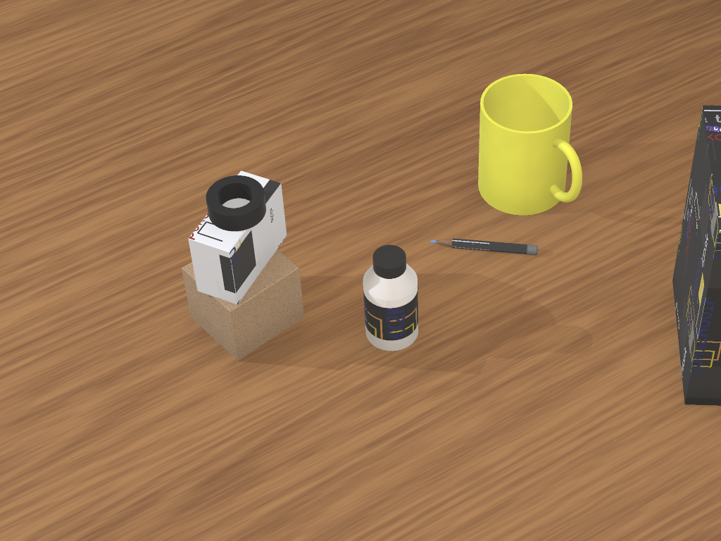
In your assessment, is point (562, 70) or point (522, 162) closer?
point (522, 162)

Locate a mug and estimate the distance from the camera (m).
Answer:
(526, 157), 1.422 m

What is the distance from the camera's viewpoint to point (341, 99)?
1.61 metres

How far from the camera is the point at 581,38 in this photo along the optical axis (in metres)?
1.67

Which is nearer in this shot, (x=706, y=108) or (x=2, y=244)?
(x=706, y=108)

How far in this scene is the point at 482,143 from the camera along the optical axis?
4.755 ft

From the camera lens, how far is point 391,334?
1346mm

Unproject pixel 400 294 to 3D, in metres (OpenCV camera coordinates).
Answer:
(0.036, 0.021, 1.312)

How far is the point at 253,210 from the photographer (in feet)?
4.18

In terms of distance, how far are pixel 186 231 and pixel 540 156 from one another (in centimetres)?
36.5

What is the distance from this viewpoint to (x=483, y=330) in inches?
54.16

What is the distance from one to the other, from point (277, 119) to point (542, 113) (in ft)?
0.97

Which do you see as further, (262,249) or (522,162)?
(522,162)

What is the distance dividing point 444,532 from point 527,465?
9.9 cm

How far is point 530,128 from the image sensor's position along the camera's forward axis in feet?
4.95

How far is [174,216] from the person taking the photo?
4.915ft

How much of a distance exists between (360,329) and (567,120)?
28.7cm

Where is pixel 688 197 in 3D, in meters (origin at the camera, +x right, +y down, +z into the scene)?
(0.296, -0.066, 1.313)
